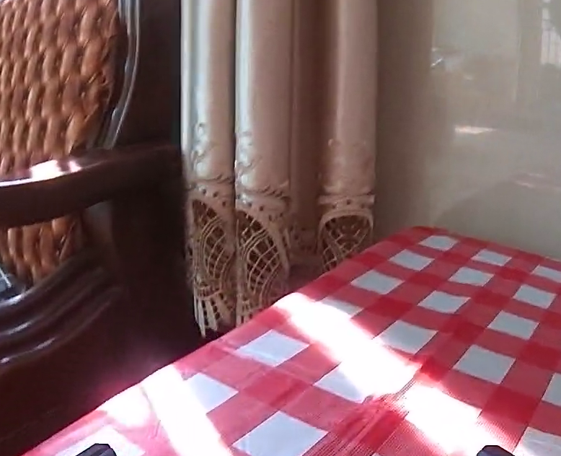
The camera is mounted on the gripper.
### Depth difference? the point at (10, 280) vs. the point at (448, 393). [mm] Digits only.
429

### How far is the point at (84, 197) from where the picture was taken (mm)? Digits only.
557

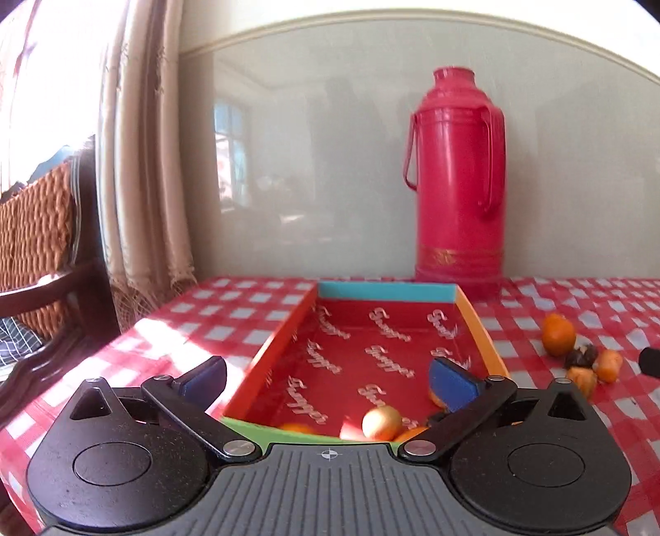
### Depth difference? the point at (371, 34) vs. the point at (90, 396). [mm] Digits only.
387

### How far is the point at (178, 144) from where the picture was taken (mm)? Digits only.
545

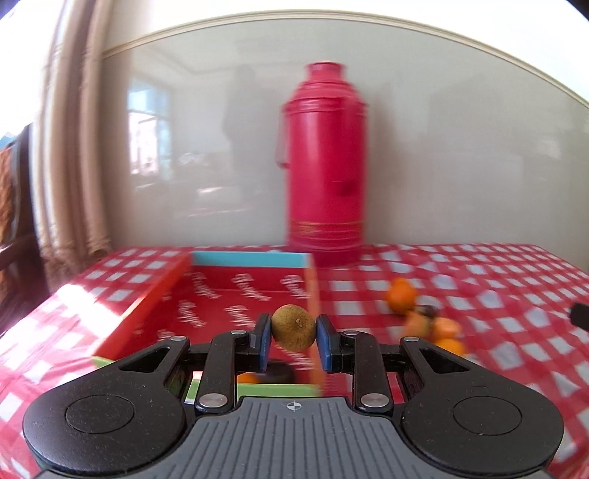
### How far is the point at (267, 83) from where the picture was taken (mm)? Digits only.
513

